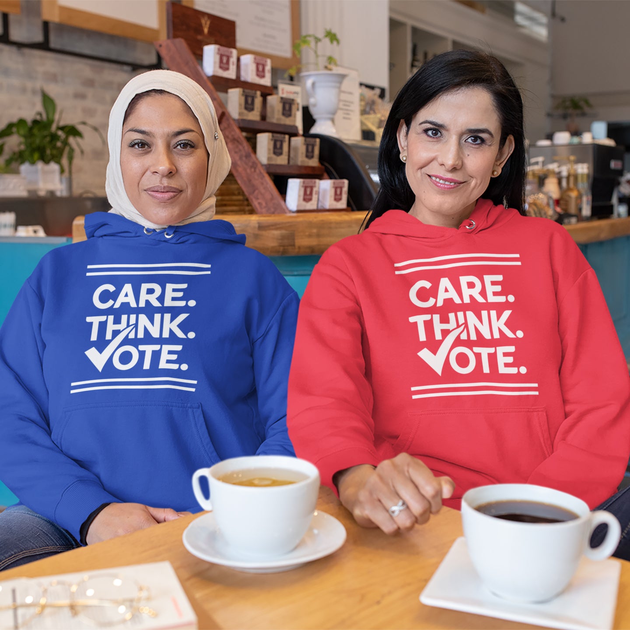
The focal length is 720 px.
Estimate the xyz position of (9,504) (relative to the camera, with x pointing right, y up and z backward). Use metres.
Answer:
(-0.75, -0.47, -1.78)

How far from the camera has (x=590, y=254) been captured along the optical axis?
317cm

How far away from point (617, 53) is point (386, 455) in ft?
37.0

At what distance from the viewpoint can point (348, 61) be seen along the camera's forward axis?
19.7 feet

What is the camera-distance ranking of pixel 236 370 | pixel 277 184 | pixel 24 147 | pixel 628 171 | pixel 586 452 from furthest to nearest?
pixel 628 171 → pixel 24 147 → pixel 277 184 → pixel 236 370 → pixel 586 452

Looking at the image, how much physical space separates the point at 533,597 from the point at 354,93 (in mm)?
2757

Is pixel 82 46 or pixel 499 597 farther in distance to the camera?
pixel 82 46

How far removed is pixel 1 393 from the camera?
129cm

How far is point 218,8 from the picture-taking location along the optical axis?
5117 mm

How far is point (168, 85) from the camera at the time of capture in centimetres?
134

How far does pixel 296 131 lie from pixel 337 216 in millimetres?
577

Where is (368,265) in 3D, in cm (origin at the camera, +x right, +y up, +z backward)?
(9, 8, -124)

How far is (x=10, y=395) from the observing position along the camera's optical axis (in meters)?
1.28

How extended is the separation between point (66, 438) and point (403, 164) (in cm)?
81

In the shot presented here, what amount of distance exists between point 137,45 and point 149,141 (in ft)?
14.5

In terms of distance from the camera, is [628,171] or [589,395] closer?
[589,395]

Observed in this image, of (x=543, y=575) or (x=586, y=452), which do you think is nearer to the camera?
(x=543, y=575)

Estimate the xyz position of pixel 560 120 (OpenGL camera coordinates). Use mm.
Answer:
(4019, 3174, -11820)

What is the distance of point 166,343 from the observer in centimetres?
126

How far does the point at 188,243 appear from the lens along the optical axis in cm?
139

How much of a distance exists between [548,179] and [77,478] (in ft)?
9.95

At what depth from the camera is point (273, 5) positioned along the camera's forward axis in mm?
5516

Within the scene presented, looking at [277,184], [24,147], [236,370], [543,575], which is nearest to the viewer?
[543,575]
